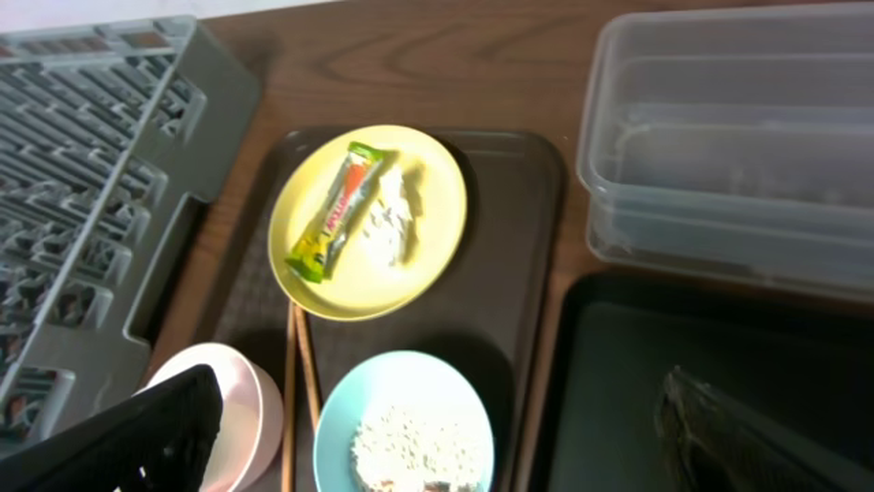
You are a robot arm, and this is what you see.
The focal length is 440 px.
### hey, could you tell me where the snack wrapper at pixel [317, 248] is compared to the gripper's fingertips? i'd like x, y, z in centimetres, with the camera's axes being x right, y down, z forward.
(-10.2, -3.1, 29.9)

